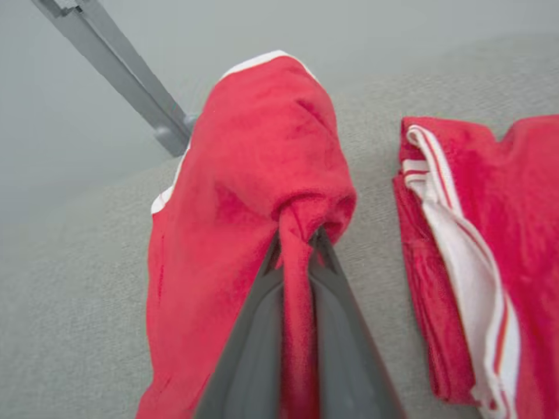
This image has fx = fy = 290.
what depth is the spot at pixel column 486, row 254 at
Give it in mm.
Answer: 145 millimetres
If you measured from the camera, how much farther would the spot at pixel column 240, row 22 be than the spot at pixel column 421, row 153, in mm?
Answer: 270 millimetres
Quick one: depth of the spot at pixel column 126, row 357, in mm?
Answer: 210 millimetres
distance camera the spot at pixel column 431, row 358
Give it in mm.
Answer: 148 millimetres
